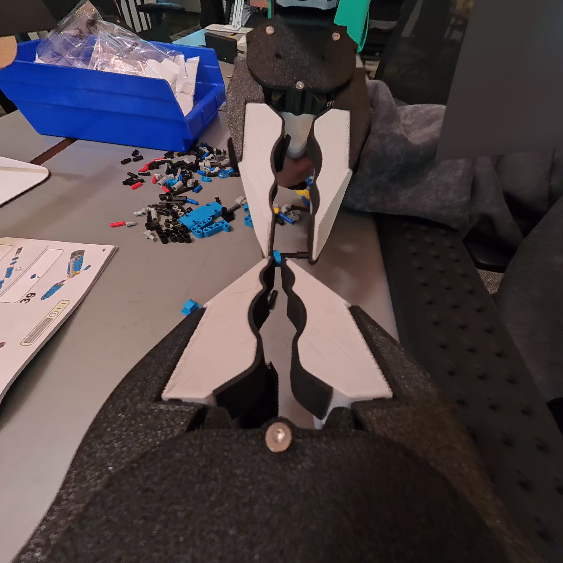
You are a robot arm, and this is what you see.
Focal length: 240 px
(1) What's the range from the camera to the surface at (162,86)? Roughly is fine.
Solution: 13 in
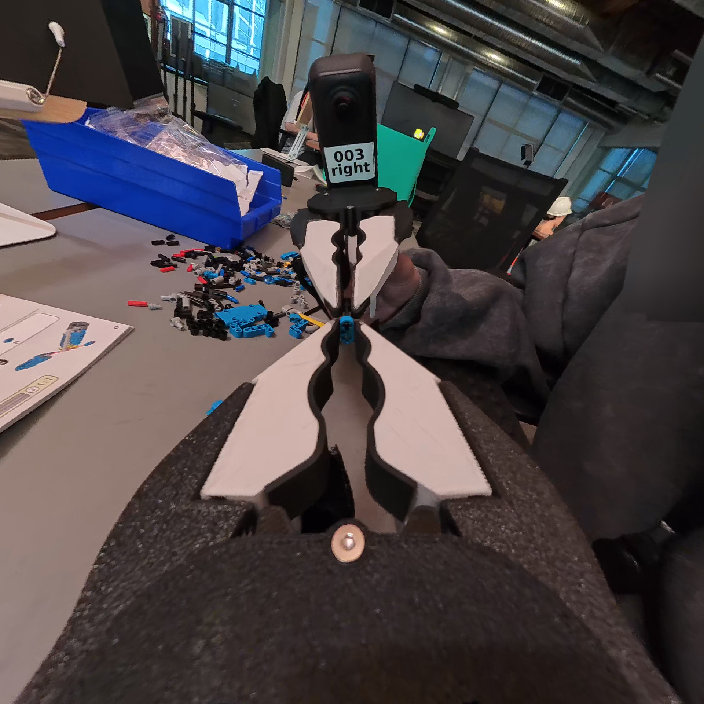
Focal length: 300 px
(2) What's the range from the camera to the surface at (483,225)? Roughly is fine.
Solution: 52 in
